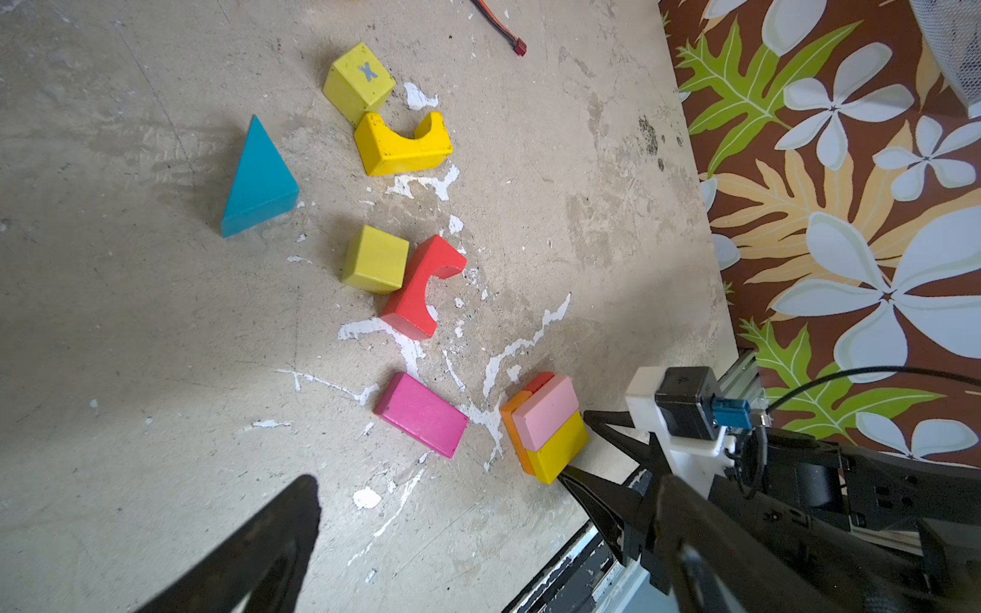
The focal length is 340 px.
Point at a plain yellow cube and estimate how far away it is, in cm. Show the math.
Location: (359, 84)
Endpoints: (333, 104), (382, 65)
Span in pixels = sqrt((382 - 333)**2 + (104 - 65)**2) = 63 px
Actual span ~ 4.0 cm
Depth = focal length * actual span / span in pixels = 340 * 4.0 / 63 = 21.6 cm
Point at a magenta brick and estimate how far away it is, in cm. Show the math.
Location: (410, 407)
Endpoints: (385, 390), (461, 437)
Span in pixels = sqrt((461 - 385)**2 + (437 - 390)**2) = 89 px
Actual span ~ 6.2 cm
Depth = focal length * actual span / span in pixels = 340 * 6.2 / 89 = 23.7 cm
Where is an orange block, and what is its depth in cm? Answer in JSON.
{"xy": [522, 394], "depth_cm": 29.1}
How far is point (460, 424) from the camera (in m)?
0.244
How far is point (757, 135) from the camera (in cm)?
59.5
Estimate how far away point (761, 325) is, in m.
0.646
